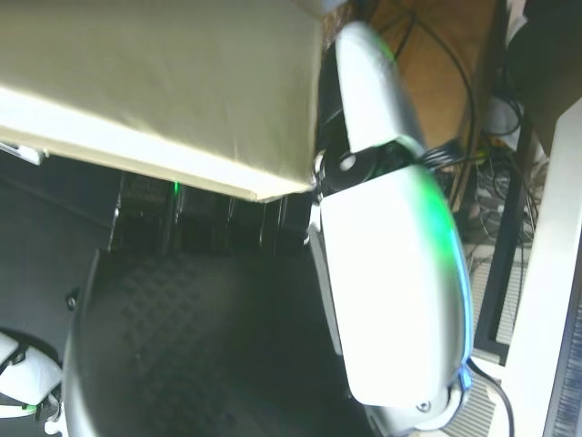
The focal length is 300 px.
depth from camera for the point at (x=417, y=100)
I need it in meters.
Looks like 0.57 metres.
